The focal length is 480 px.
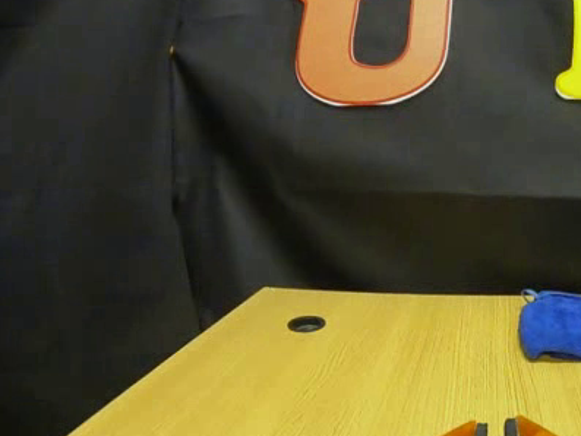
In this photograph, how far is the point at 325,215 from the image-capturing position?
0.78 metres

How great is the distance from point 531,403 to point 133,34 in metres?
0.90

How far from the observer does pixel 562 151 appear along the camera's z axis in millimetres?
582

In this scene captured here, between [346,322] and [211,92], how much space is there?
52.1 cm

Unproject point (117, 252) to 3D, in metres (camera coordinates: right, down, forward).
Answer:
(-0.322, 0.063, 0.811)

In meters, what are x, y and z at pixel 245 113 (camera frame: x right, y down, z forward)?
(-0.091, -0.204, 0.819)

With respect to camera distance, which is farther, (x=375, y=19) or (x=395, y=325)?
(x=375, y=19)

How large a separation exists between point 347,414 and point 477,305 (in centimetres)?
33.4

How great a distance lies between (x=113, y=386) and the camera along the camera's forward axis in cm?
78.9

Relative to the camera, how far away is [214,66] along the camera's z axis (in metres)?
0.83

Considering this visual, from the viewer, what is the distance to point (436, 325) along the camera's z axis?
0.59m

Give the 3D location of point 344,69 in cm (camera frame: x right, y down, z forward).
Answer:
(7.4, -27.5, 73.9)

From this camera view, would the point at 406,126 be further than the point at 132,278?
No

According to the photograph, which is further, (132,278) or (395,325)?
(132,278)

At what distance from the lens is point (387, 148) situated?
27.99 inches

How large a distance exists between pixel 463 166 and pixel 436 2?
0.32 m

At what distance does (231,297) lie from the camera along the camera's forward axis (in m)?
0.92

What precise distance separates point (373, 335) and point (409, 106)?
15.49 inches

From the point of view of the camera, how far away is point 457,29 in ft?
2.14

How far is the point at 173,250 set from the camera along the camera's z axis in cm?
88.1

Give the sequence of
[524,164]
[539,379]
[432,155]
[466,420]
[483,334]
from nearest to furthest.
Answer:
[466,420] < [539,379] < [483,334] < [524,164] < [432,155]

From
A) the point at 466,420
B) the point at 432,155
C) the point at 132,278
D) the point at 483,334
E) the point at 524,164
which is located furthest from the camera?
the point at 132,278

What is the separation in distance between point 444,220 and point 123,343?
62.6cm
